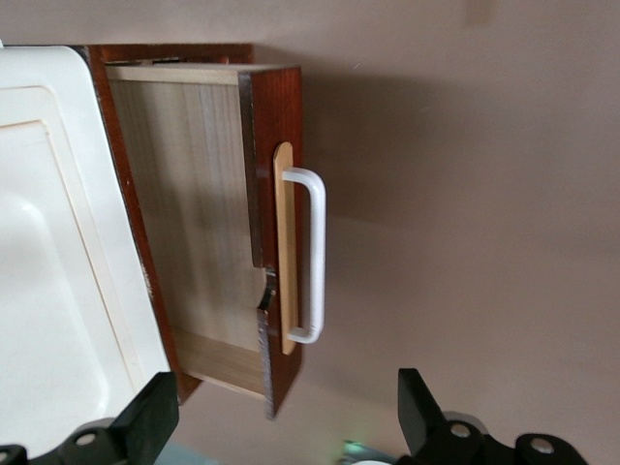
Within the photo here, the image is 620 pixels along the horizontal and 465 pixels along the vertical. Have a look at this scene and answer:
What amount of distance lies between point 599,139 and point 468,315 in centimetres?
22.7

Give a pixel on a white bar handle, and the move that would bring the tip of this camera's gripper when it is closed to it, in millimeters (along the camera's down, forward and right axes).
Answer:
(316, 257), offset (-37, 142, 15)

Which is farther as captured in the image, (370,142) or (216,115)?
(370,142)

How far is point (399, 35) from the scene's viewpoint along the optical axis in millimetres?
344

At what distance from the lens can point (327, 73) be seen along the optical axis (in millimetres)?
386

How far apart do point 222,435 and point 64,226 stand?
2.470ft

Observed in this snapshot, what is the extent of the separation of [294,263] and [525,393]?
357mm

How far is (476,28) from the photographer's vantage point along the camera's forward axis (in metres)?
0.318

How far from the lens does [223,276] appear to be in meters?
0.400

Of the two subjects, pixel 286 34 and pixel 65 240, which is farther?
pixel 286 34

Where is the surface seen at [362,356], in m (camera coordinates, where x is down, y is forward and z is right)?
(0.176, 0.554, 0.073)

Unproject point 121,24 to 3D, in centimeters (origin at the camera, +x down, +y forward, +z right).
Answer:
(-26.4, 46.1, -23.6)

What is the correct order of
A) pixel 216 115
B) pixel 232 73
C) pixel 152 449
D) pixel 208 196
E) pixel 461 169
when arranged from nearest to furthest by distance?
1. pixel 152 449
2. pixel 232 73
3. pixel 216 115
4. pixel 208 196
5. pixel 461 169

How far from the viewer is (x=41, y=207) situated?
0.236 metres

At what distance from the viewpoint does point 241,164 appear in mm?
324

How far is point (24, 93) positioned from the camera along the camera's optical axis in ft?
0.712

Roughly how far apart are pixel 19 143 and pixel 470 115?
1.150ft

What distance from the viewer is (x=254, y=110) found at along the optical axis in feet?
0.771
